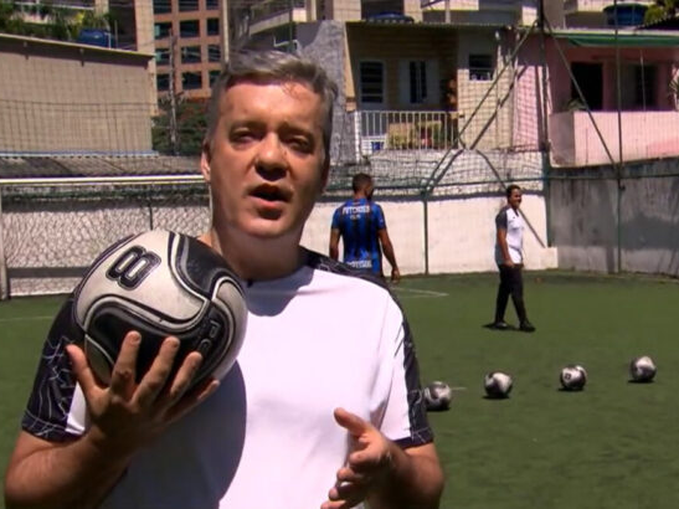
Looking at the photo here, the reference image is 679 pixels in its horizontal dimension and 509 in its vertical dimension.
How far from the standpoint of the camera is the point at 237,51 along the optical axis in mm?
2378

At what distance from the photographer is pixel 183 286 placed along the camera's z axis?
2131 mm

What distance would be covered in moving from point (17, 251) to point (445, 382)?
43.7 feet

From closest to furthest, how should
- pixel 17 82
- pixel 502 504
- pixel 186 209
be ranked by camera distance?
pixel 502 504, pixel 186 209, pixel 17 82

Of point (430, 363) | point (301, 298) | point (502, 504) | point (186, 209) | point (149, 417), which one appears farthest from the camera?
point (186, 209)

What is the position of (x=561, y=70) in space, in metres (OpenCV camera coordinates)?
(6.60, -5.48, 33.53)

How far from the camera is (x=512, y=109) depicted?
30486 mm

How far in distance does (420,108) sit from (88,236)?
609 inches

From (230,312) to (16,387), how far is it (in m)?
8.80

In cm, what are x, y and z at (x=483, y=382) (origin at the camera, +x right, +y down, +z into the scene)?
(126, 113, 988)

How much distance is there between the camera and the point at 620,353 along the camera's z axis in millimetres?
11876

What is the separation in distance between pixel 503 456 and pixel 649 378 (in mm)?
3236

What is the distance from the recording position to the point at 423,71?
3504 cm

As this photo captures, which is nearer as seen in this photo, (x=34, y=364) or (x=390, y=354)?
(x=390, y=354)

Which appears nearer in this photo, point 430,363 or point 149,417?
point 149,417

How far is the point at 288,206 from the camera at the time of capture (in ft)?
7.27

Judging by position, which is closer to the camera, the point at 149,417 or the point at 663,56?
the point at 149,417

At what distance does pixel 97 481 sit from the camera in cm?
204

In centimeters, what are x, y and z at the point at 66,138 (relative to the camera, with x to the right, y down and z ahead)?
(-643, -273, 2640)

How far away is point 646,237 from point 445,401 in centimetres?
1554

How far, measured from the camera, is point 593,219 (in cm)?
2464

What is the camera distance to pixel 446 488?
625 centimetres

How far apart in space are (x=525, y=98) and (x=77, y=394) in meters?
29.9
